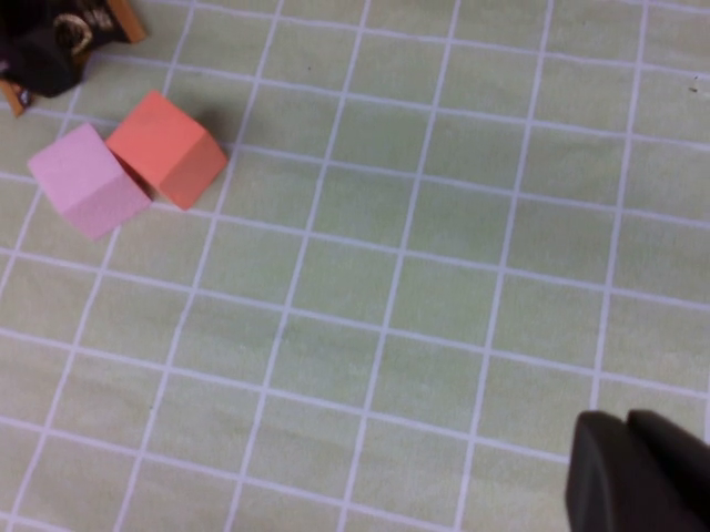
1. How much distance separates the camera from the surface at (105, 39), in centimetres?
38
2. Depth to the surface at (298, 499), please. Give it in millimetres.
310
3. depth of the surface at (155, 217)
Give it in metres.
0.35
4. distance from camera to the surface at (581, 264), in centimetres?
33
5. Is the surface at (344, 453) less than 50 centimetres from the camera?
Yes.
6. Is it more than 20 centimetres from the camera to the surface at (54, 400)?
Yes.
